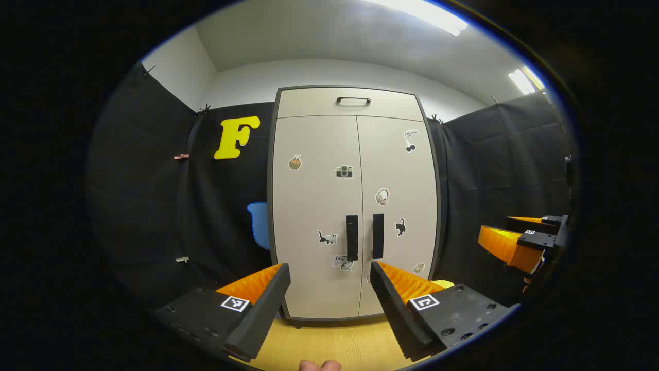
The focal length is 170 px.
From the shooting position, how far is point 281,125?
0.48 m

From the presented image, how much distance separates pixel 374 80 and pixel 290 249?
151.4 cm

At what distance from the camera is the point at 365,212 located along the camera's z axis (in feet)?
1.50

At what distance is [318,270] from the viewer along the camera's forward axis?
1.451 ft

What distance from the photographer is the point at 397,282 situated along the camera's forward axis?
0.325 ft

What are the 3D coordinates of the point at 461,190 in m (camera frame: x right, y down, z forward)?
(0.945, 0.022, 0.892)

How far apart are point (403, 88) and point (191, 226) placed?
2068 mm

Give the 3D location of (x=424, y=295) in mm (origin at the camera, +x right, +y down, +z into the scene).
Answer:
(59, 76, 68)

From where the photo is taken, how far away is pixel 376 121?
490mm

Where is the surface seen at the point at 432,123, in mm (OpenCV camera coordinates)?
(886, -623, 1107)

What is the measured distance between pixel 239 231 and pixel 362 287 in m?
0.74

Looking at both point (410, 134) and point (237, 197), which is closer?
point (410, 134)

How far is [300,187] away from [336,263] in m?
0.28

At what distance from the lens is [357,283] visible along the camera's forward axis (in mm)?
444

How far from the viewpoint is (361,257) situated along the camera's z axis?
0.45 m

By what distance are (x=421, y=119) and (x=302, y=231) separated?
1.971 ft

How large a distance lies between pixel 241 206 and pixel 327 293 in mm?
695

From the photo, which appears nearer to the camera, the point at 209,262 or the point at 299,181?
the point at 299,181

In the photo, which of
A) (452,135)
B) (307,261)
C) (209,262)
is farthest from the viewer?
(452,135)

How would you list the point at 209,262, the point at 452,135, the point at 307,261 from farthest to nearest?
1. the point at 452,135
2. the point at 209,262
3. the point at 307,261

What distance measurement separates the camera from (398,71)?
3.807 feet

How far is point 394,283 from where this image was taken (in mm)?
98

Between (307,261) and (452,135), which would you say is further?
(452,135)
